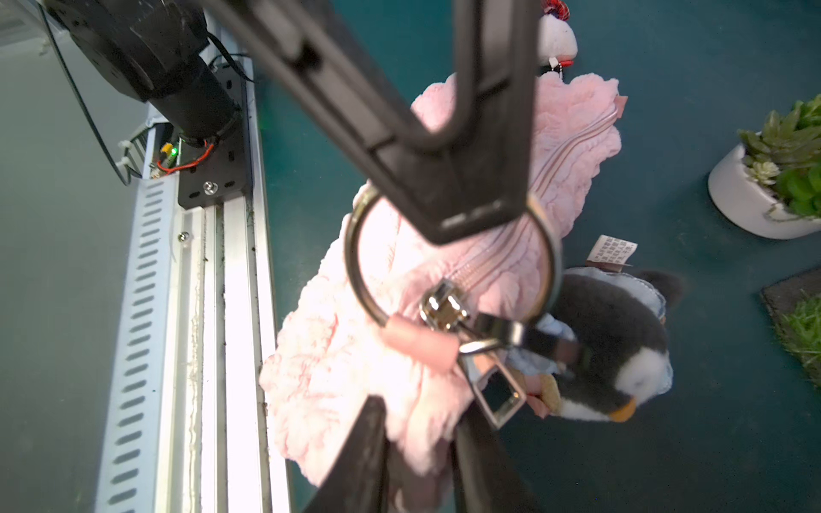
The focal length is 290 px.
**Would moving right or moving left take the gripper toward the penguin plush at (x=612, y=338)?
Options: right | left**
right

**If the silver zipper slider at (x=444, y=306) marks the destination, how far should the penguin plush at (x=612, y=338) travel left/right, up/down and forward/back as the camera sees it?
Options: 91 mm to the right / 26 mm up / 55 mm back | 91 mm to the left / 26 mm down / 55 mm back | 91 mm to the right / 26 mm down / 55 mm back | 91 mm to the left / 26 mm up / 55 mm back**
91 mm to the left / 26 mm up / 55 mm back

